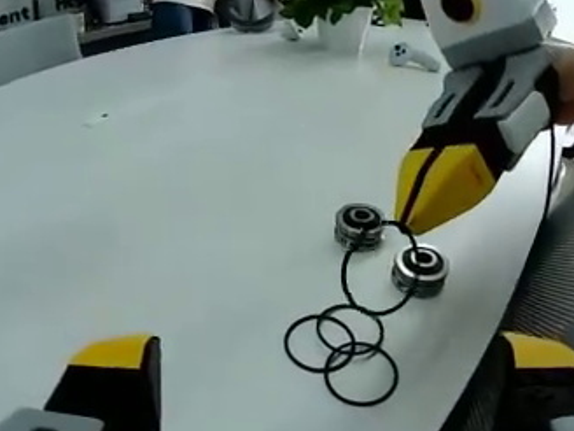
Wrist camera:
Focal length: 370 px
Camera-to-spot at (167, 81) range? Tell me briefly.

Looks like 68.1cm.

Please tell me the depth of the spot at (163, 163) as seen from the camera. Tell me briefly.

40.9cm from the camera.

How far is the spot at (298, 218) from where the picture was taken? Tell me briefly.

I'd estimate 32.9cm.

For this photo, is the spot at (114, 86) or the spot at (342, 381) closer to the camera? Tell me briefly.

The spot at (342, 381) is closer to the camera.

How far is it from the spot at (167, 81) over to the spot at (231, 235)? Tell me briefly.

Around 50.5cm, point to point.

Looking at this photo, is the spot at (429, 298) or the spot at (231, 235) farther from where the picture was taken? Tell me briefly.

The spot at (231, 235).

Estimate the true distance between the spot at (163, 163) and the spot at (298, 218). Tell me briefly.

It's about 18.3cm.

